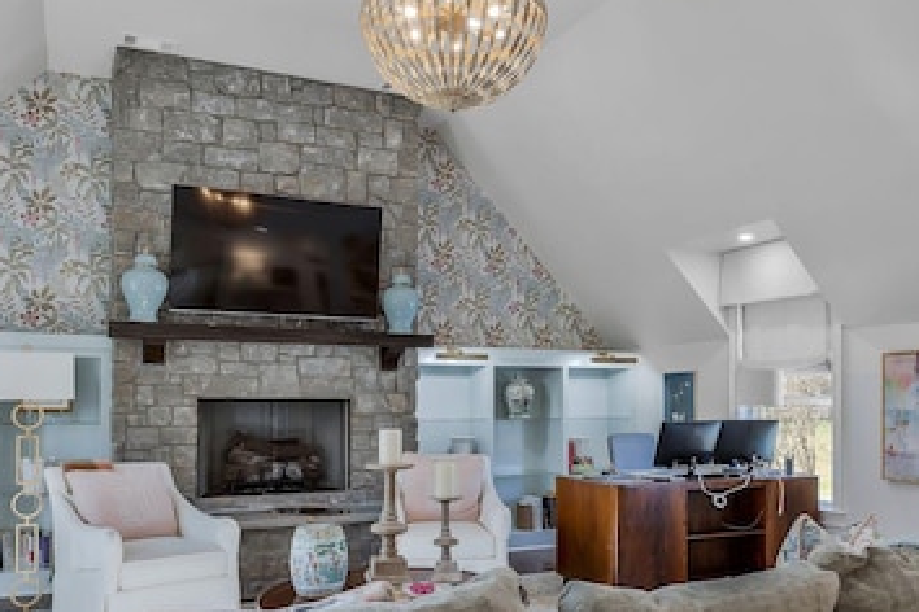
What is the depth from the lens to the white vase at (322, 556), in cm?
274.6
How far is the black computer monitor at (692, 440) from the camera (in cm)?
491.8
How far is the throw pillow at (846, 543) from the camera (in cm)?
182.9
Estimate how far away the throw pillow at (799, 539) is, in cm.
214.3
